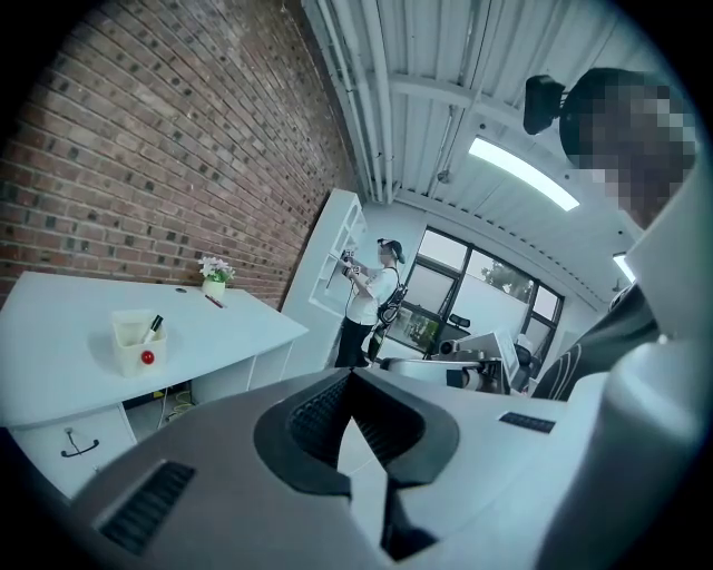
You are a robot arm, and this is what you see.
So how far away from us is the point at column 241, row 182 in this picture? Its depth is about 0.746 metres.
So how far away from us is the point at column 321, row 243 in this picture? Its depth is about 1.548 metres.
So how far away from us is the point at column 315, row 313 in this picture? Its depth is about 1.517 metres.
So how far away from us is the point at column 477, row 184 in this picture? Its depth is about 1.708 metres.
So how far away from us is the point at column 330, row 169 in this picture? Its depth is about 1.443 metres.
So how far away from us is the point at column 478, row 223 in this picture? Its depth is about 2.327 metres.
